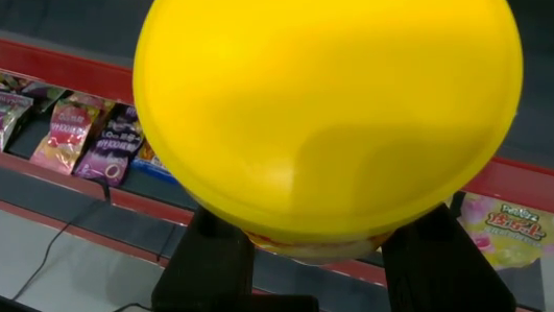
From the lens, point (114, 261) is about 1159 millimeters away.
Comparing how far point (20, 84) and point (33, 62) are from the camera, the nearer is point (33, 62).
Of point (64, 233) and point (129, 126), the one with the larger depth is point (64, 233).
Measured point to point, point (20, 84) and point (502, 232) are 1129 millimeters apart.
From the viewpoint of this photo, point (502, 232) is 564 millimeters away.
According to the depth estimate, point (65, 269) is 1158 millimeters from the camera.
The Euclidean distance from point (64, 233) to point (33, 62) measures 1025 millimeters.
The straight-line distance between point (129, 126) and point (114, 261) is 584 millimeters.
